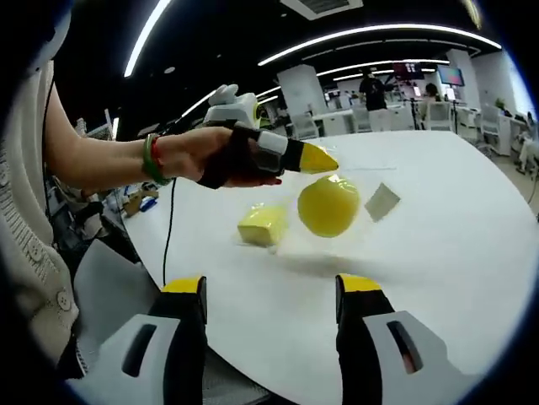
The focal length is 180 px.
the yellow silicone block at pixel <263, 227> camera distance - 0.324 m
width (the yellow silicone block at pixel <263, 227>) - 0.099 m
